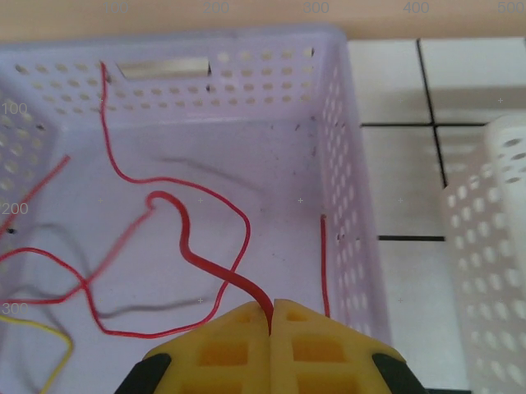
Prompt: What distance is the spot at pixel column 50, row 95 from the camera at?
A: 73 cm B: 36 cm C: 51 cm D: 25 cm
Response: D

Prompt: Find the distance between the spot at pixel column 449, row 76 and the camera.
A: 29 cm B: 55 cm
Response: A

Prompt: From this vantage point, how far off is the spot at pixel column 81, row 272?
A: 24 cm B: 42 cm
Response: A

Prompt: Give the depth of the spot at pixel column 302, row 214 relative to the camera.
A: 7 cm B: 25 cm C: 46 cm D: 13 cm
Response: B

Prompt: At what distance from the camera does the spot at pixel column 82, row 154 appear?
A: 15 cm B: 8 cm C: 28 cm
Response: C

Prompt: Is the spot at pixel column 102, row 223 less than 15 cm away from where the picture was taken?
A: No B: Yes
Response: A

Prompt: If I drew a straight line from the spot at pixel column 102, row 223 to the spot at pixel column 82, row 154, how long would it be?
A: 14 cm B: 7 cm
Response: B

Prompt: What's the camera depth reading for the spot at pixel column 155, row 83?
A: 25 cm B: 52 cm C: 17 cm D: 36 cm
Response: A

